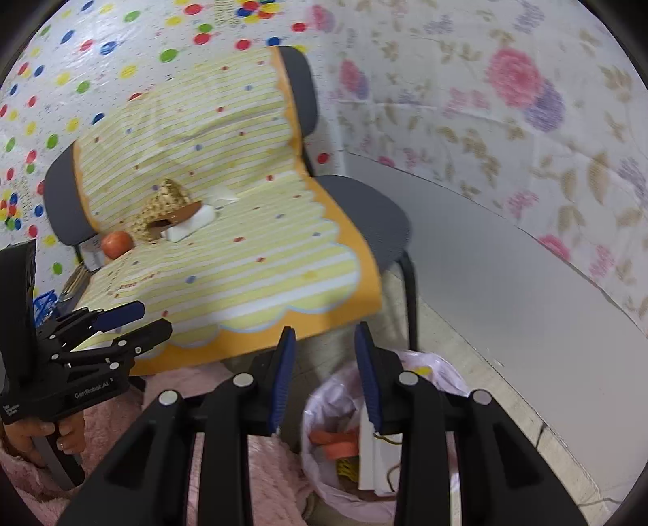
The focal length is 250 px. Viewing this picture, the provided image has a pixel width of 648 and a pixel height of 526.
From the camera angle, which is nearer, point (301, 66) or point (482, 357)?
point (301, 66)

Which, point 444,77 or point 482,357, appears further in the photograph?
point 482,357

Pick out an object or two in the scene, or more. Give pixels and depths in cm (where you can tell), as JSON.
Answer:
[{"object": "red apple", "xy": [116, 243], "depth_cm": 44.7}, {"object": "crumpled white tissue", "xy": [190, 226], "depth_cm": 41.4}, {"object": "woven straw hat", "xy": [161, 206], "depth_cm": 40.7}, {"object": "striped yellow mat", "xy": [242, 251], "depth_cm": 33.4}, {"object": "pink-lined trash bin", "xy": [383, 450]}, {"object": "chair", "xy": [364, 211], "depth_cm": 34.4}]

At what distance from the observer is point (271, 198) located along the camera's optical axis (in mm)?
475

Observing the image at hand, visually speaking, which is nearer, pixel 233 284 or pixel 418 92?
pixel 233 284

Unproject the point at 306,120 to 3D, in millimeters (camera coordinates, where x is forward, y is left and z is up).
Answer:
(481, 36, 342)

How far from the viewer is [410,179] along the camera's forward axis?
593 millimetres

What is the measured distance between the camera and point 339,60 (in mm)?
557

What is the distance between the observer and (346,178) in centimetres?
46.0

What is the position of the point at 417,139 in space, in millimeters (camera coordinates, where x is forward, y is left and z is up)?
(498, -223, 317)

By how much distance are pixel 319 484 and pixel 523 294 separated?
51.0cm

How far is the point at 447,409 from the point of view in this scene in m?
0.064

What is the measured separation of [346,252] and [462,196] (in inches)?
14.09

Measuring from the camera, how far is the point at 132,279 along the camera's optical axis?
0.328 metres

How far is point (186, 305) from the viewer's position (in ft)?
0.875

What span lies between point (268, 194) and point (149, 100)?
1.274 feet

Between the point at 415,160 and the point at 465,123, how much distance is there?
19.0 centimetres

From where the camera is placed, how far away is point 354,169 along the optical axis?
2.665 ft
